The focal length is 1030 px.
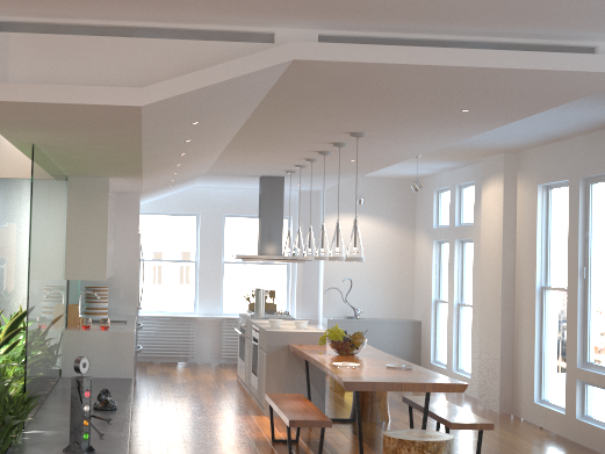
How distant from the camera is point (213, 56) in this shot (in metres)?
5.13

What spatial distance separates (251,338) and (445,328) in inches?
125

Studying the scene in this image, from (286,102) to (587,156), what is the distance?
3775mm

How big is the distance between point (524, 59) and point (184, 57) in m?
1.70

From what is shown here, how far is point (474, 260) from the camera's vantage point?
1219cm

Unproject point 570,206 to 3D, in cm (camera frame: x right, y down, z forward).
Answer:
(241, -19, 954)

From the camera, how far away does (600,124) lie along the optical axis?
863 centimetres

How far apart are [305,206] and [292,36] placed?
985cm

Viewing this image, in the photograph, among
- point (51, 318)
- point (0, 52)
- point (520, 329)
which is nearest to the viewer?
point (0, 52)

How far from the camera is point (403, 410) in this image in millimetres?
10824

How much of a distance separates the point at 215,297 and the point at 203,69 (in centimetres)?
1008

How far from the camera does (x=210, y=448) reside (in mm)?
8254

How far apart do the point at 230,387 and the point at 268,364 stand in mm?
2233

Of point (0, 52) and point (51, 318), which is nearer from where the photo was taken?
point (0, 52)

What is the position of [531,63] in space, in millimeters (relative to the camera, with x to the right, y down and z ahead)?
(1134, -816, 5239)

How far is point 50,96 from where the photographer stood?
4.87 meters

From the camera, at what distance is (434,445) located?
6.72 meters

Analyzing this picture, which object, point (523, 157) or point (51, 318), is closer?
point (51, 318)

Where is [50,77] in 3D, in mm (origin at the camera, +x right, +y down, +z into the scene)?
(-1244, -741, 5002)

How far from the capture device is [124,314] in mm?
12110

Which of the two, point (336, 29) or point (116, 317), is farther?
point (116, 317)

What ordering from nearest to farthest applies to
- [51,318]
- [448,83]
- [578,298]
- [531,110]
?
[448,83] → [531,110] → [51,318] → [578,298]

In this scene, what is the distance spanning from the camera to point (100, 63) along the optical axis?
5.04 meters
